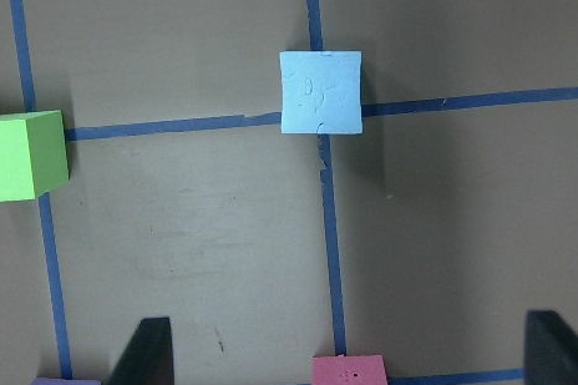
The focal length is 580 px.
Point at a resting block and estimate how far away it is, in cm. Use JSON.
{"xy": [6, 157], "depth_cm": 42.4}
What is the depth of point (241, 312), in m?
0.496
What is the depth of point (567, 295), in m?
0.488
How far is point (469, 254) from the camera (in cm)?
48.6
